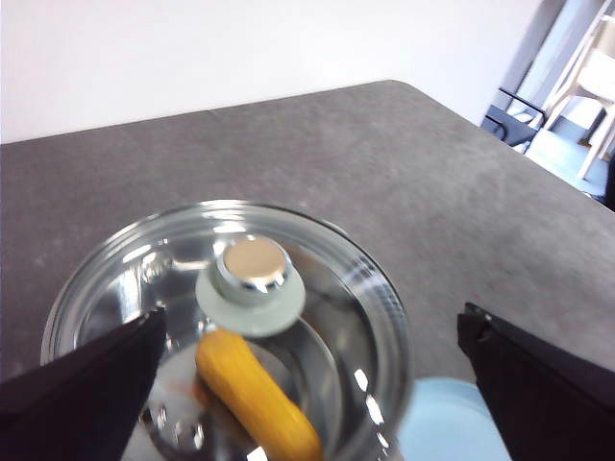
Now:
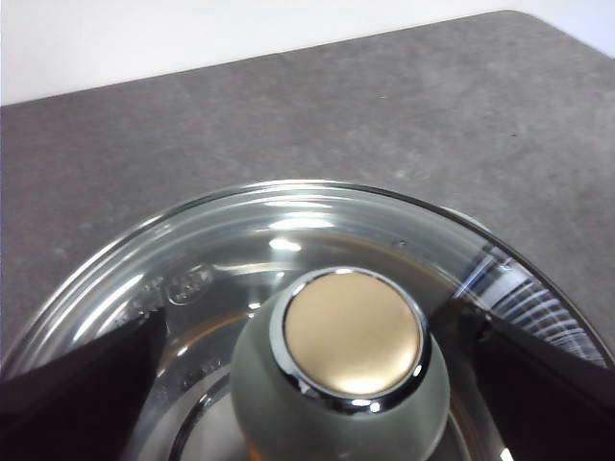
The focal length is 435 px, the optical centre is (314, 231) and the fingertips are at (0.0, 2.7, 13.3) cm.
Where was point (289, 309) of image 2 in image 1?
[227, 255]
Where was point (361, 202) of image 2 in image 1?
[267, 215]
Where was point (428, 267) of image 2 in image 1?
[305, 252]
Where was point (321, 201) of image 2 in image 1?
[241, 214]
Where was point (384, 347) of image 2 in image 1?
[269, 269]
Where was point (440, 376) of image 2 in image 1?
[298, 284]
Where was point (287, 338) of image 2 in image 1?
[226, 265]
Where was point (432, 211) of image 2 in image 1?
[313, 221]
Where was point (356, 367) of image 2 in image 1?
[256, 275]
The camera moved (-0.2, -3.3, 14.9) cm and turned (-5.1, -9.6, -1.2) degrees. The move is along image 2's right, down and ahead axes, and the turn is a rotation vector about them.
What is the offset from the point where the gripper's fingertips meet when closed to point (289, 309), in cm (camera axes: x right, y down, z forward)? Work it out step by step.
Same point in image 1: (227, 255)
Lens distortion: small
With the camera's turn undone = (227, 255) rotated by (5.1, 9.6, 1.2) degrees = (301, 215)
Parallax in y = 215 − 309 = -94 px
Pixels from centre = 215 − 231 = -16 px
Depth = (focal length × move down − pixels from centre × move ahead) ÷ parallax = (435 × (-3.3) − (-16) × 14.9) ÷ (-94) = (-1435.5 − (-238.4)) ÷ (-94) = -1197.1 ÷ (-94) = 12.7 cm
Right of the camera = (x − centre x) × depth ÷ focal length = (289 − 314) × 12.7 ÷ 435 = -0.7 cm
Down from the camera = (y − centre y) × depth ÷ focal length = (309 − 231) × 12.7 ÷ 435 = 2.3 cm
From the fingertips = (right, down, depth) − fingertips = (-0.7, 2.3, 12.7) − (0.0, 2.7, 13.3) = (-0.7, -0.4, -0.6) cm
Between the fingers? yes
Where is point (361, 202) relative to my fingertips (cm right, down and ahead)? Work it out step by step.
Same point in image 1: (267, 215)
Lens distortion: small
With the camera's turn undone = (267, 215) rotated by (5.1, 9.6, 1.2) degrees = (341, 176)
Parallax in y = 176 − 202 = -26 px
Pixels from centre = 176 − 231 = -55 px
Depth = (focal length × move down − pixels from centre × move ahead) ÷ parallax = (435 × (-3.3) − (-55) × 14.9) ÷ (-26) = (-1435.5 − (-819.5)) ÷ (-26) = -616 ÷ (-26) = 23.7 cm
Right of the camera = (x − centre x) × depth ÷ focal length = (361 − 314) × 23.7 ÷ 435 = 2.6 cm
Down from the camera = (y − centre y) × depth ÷ focal length = (202 − 231) × 23.7 ÷ 435 = -1.6 cm
From the fingertips = (right, down, depth) − fingertips = (2.6, -1.6, 23.7) − (0.0, 2.7, 13.3) = (2.6, -4.3, 10.4) cm
Between the fingers? no
